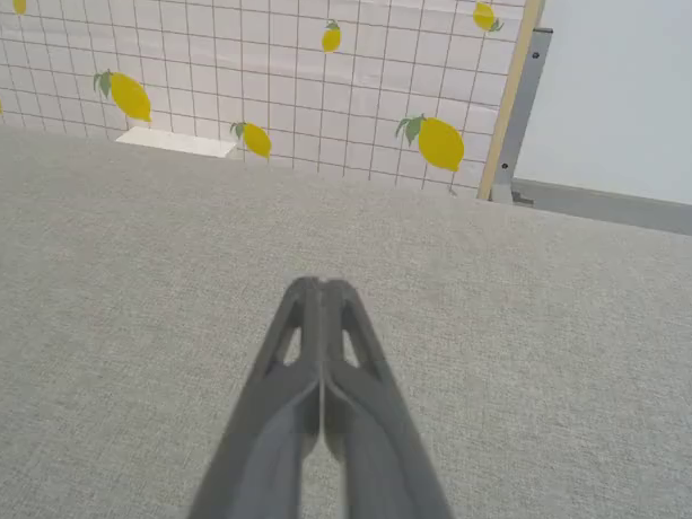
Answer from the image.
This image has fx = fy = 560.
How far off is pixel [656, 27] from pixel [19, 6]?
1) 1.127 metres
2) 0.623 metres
1
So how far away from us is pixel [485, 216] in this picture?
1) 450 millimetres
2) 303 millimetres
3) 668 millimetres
1
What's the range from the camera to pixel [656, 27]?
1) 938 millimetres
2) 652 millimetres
1
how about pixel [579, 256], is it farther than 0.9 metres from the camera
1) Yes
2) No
2
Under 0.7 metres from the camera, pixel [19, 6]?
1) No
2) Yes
1
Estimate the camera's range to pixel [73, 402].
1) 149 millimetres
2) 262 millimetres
2
